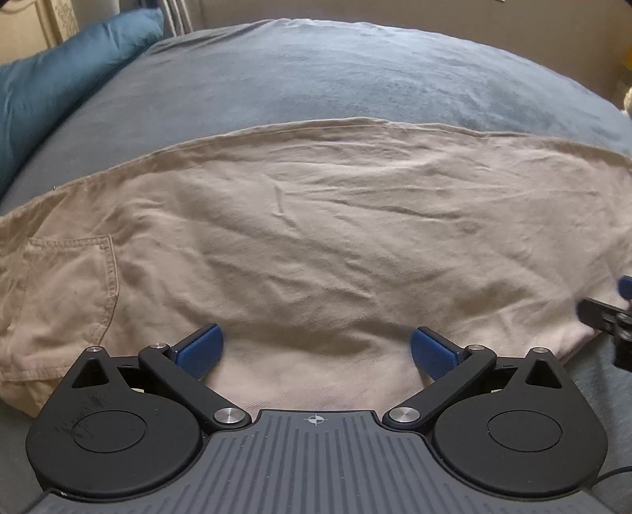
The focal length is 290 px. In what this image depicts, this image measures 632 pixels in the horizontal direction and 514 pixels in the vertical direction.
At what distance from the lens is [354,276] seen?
14.5cm

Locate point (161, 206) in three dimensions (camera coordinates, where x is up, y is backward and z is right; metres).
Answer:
(0.037, -0.189, -0.110)

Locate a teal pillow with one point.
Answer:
[59, 91]

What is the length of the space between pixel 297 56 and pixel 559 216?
0.390m

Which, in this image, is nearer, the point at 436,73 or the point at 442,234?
the point at 442,234

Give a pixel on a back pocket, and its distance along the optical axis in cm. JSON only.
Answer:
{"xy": [67, 285], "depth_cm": 15.5}

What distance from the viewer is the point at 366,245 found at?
157 millimetres

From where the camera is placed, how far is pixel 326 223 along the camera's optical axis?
16.6cm

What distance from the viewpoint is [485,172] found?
0.666 ft

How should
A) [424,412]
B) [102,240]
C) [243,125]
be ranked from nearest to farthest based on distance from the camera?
[424,412] < [102,240] < [243,125]

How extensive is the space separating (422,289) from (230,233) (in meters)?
0.111

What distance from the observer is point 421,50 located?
38.6cm

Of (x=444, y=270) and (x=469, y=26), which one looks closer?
(x=444, y=270)

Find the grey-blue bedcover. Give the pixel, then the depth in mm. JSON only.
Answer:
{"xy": [316, 87], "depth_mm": 291}

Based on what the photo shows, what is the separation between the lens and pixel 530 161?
212mm

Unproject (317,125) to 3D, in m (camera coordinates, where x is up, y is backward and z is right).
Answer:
(0.108, -0.224, 0.002)

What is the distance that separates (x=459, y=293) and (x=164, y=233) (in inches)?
7.07

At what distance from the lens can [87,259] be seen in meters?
0.168

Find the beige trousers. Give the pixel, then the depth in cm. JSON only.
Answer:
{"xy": [316, 237], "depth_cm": 16.0}

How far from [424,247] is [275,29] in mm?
576

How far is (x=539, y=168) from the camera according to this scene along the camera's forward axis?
0.678 ft
